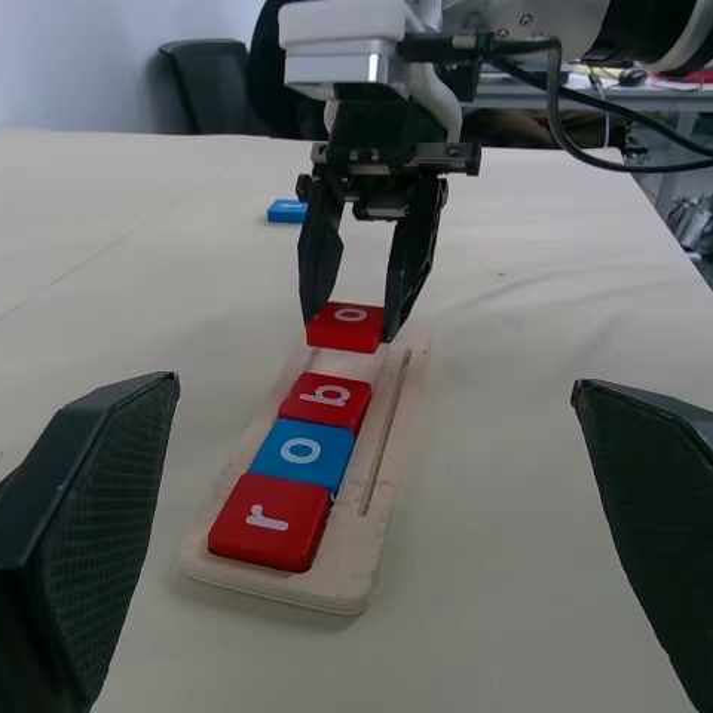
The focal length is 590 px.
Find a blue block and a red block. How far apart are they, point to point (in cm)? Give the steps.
Blue block: pixel (300, 452), depth: about 19.5 cm
Red block: pixel (271, 520), depth: about 16.9 cm
Difference in the image plane: about 1.7 cm
Depth difference = 19.5 - 16.9 = 2.6 cm
Total distance = sqrt(difference in the image plane^2 + depth difference^2) = sqrt(1.7^2 + 2.6^2) = 3.1 cm
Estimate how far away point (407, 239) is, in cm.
23.2
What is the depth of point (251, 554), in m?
0.161
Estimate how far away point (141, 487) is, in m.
0.083
